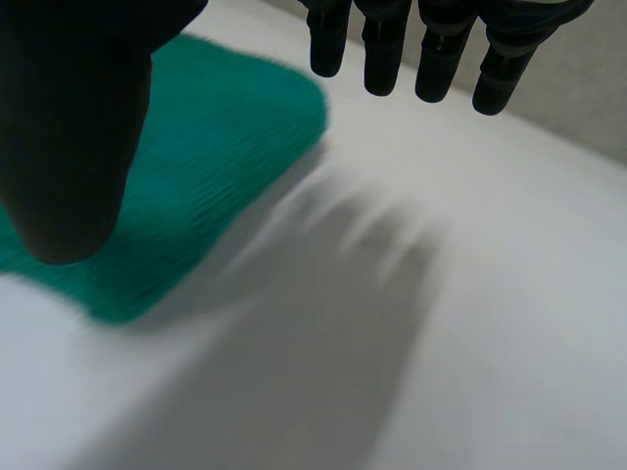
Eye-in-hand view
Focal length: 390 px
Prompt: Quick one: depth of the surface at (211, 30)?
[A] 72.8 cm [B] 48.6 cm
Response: [B] 48.6 cm

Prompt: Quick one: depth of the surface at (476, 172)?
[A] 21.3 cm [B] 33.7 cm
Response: [B] 33.7 cm

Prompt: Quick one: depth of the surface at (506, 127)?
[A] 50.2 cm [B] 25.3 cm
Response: [A] 50.2 cm

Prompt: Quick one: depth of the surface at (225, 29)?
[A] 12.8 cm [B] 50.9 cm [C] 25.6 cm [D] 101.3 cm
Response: [B] 50.9 cm

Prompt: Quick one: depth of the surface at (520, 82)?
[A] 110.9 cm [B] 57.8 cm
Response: [B] 57.8 cm

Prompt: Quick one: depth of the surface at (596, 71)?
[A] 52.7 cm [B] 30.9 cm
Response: [A] 52.7 cm

